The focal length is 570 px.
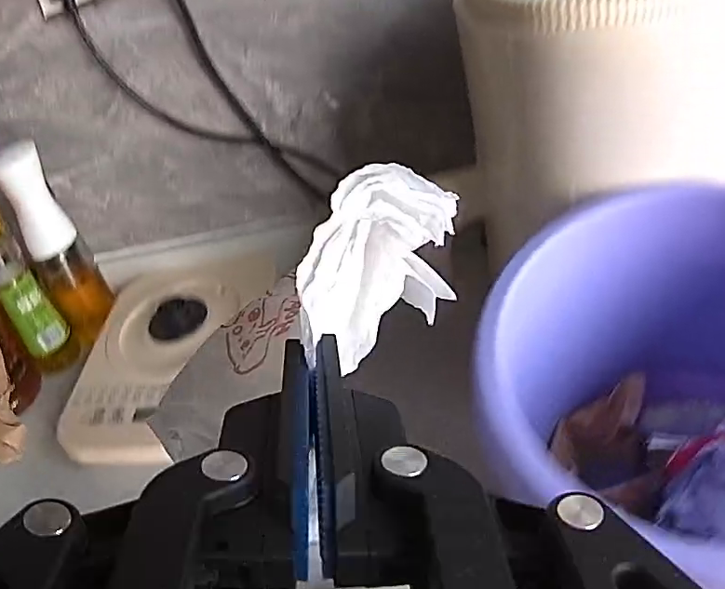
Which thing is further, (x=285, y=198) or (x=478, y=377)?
(x=285, y=198)

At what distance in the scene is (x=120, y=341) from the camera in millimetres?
480

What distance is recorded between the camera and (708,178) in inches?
9.98

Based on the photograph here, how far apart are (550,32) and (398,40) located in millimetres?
231

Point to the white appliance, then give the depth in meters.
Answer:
(629, 88), 0.231 meters

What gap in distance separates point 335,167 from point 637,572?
0.472 meters

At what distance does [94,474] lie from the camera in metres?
0.398

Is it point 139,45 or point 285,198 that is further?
point 285,198

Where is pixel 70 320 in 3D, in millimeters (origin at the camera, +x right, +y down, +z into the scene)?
(-281, 33, 506)

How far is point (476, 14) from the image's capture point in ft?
0.909

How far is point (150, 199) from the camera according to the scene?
520 millimetres

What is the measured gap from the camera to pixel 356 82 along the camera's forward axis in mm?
456

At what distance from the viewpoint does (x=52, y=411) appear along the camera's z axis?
45.9 cm

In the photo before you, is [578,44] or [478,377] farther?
[578,44]

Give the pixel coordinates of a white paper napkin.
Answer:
[378,265]

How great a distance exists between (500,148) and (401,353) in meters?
0.184

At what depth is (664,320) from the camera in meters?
0.282

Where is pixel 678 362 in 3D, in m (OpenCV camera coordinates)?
(0.184, 0.046, 0.297)

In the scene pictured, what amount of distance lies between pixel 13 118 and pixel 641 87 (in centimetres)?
52.5
